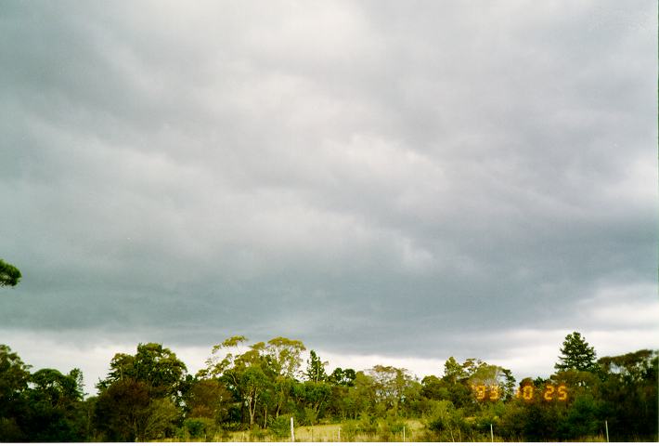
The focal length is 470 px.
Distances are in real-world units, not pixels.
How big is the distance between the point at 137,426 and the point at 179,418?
565 cm

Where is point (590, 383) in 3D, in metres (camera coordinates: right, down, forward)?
(13.88, 8.51, 25.16)

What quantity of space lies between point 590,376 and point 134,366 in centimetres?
2798

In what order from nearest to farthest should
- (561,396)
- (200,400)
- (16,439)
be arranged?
1. (16,439)
2. (561,396)
3. (200,400)

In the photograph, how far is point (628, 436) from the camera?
1800 cm

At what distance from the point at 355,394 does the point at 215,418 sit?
418 inches

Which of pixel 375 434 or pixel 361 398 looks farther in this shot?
pixel 361 398

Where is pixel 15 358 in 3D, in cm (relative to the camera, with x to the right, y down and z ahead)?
(-1402, 602, 2112)

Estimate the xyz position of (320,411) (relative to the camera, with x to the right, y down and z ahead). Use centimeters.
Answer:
(-59, 1266, 3189)

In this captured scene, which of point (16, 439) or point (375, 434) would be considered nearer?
point (16, 439)

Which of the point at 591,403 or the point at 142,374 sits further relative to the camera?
the point at 142,374

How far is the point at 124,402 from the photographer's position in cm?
2042

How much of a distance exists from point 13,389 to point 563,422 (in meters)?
23.2

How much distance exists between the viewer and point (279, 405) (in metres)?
30.1

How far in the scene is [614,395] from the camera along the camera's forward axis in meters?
19.2

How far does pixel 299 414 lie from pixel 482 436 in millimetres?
12519

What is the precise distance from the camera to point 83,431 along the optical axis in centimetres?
2067

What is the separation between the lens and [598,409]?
1920 cm

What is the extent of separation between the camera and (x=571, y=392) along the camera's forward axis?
22297mm

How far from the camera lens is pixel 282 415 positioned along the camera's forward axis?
2734 centimetres

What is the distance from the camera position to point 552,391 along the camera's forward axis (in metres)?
22.5

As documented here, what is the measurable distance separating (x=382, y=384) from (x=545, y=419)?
17.2m

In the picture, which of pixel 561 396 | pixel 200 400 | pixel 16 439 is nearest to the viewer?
pixel 16 439
